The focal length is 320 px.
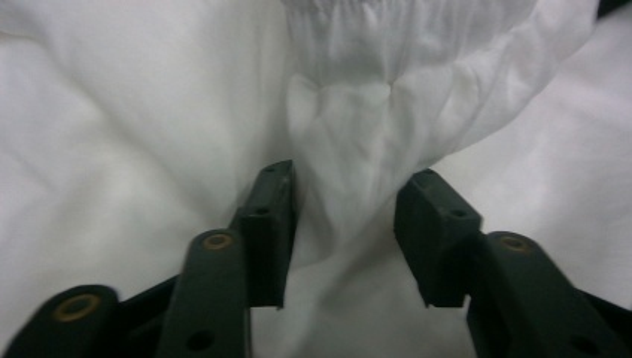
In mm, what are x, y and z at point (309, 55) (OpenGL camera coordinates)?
(-2, 37, -97)

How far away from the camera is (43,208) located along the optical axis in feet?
0.389

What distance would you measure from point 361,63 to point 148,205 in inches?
3.73

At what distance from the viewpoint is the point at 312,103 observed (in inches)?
3.89

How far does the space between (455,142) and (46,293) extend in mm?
141

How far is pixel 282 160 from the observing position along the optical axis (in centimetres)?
10.9

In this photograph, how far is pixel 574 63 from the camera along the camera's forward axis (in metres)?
0.151

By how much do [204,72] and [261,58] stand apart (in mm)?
25

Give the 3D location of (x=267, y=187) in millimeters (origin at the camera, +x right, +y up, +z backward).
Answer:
(-13, -2, -86)

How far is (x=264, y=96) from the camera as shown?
0.119 m

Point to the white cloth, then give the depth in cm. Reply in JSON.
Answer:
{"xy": [339, 126], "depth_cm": 9.3}

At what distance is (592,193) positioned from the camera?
5.19 inches

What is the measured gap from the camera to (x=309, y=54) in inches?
3.82

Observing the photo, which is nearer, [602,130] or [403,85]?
[403,85]

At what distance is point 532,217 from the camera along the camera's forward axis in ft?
0.433

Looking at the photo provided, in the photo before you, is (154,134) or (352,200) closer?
(352,200)

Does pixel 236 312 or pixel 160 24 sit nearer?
pixel 236 312

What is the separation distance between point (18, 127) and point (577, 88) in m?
0.244
